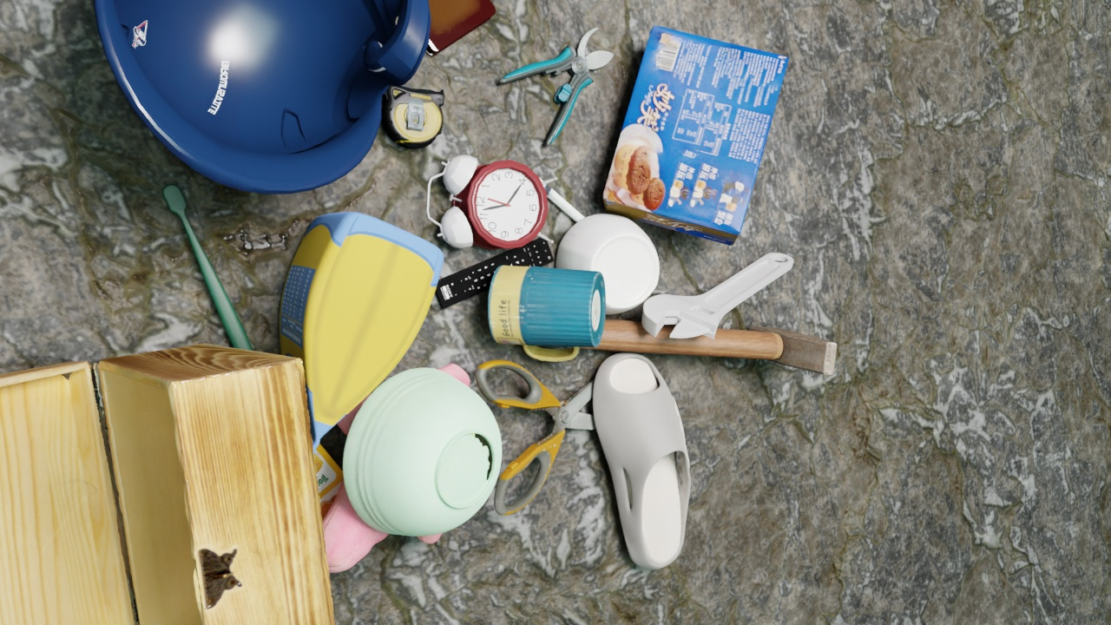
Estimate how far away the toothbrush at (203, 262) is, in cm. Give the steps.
Opposite edges: (168, 184), (243, 349)
True size parallel to the image plane: about 16.7 cm
Size in the image = sqrt((243 - 168)^2 + (349 - 184)^2) = 181 px
Focal length: about 800 px
Depth = focal length * true size / size in the image = 800 * 16.7 / 181 = 73.8 cm
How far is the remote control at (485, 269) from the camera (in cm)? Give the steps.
Opposite edges: (435, 296), (550, 248)
True size parallel to the image plane: about 13.5 cm
Size in the image = sqrt((550 - 435)^2 + (296 - 248)^2) = 125 px
Depth = focal length * true size / size in the image = 800 * 13.5 / 125 = 86.4 cm
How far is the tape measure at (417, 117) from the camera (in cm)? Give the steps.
Opposite edges: (382, 117), (443, 117)
True size parallel to the image plane: about 6.2 cm
Size in the image = 443 - 382 = 61 px
Depth = focal length * true size / size in the image = 800 * 6.2 / 61 = 81.3 cm
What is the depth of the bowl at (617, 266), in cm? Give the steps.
Opposite edges: (573, 224), (650, 295)
True size parallel to the image plane: about 11.6 cm
Size in the image = sqrt((650 - 573)^2 + (295 - 224)^2) = 105 px
Depth = focal length * true size / size in the image = 800 * 11.6 / 105 = 88.4 cm
